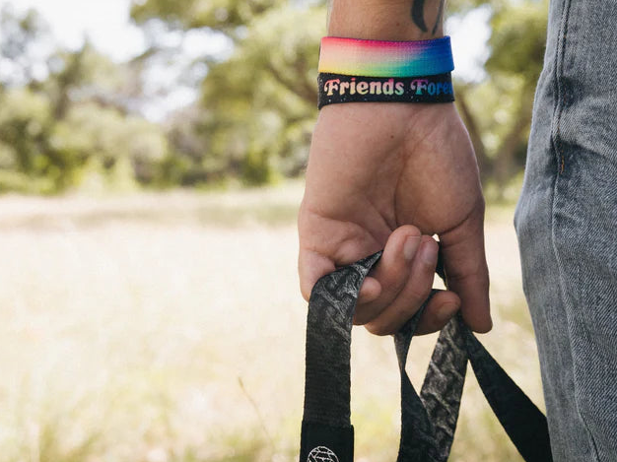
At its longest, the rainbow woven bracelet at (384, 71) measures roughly 6.8 cm.
